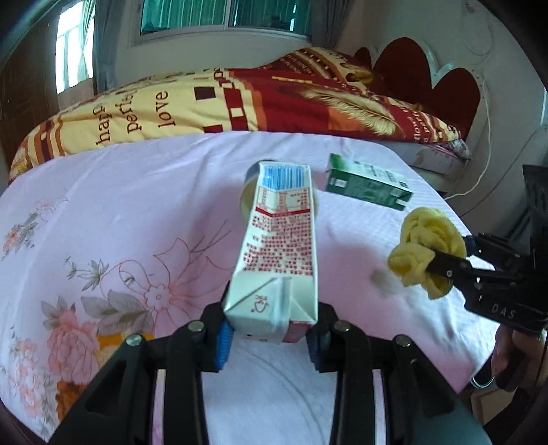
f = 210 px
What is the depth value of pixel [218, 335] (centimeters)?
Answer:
7.2cm
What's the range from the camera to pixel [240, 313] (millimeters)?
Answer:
77mm
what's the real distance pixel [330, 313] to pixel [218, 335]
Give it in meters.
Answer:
0.050m
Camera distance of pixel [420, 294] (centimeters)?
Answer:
16.9cm
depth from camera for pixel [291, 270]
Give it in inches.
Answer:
3.4in
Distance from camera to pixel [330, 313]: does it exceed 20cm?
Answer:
No
